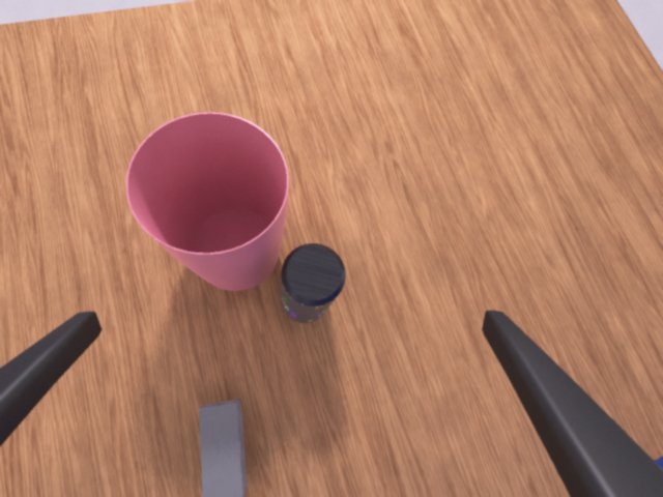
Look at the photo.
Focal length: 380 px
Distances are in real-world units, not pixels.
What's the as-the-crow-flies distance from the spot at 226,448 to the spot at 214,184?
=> 25 cm
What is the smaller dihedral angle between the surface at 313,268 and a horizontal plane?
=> 0 deg
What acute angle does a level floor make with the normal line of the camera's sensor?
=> 71 deg
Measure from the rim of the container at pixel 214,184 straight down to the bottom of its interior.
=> 17 cm
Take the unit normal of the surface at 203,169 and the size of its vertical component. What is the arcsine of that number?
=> 3 deg
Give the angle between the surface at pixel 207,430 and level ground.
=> 0 deg
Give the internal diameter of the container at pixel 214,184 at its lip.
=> 11 cm
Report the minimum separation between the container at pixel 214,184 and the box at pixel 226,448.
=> 11 cm
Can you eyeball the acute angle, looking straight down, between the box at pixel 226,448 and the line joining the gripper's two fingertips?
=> 82 deg
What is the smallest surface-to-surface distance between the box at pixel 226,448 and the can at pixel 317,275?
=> 10 cm
